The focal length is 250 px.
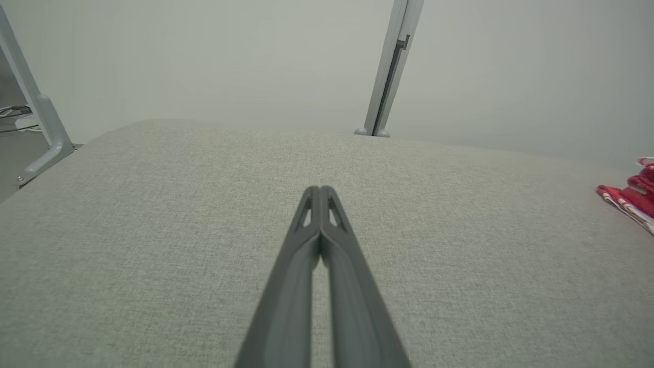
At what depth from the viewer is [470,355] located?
0.177 meters

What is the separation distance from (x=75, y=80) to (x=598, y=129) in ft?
5.132

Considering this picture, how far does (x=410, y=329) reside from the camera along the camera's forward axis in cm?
18.7

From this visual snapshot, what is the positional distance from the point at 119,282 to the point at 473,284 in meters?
0.293

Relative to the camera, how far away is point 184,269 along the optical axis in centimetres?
20.5

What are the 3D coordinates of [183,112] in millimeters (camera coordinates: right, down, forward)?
(-423, -193, 747)

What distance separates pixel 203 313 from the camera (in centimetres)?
18.0

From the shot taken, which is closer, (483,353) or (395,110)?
(483,353)

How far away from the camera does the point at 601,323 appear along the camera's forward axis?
0.201m

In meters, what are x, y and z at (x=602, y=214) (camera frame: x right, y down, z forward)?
(0.376, 0.051, 0.322)

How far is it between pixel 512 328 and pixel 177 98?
857 millimetres

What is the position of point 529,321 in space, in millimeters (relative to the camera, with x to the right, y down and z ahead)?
(167, 119, 198)

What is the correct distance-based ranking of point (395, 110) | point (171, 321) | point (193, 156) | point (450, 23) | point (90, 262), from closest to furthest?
point (171, 321) → point (90, 262) → point (193, 156) → point (450, 23) → point (395, 110)

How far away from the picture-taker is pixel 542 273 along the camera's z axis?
0.767ft

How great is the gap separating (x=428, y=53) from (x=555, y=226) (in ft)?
1.671

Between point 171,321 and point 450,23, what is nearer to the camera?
point 171,321

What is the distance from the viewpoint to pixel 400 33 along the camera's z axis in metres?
0.614

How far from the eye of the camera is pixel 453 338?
185 mm

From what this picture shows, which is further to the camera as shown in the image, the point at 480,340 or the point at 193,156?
the point at 193,156

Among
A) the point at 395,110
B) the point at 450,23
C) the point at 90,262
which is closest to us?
the point at 90,262

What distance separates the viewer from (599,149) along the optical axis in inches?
30.45

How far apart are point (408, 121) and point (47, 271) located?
768 millimetres

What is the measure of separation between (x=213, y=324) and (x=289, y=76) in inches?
24.67
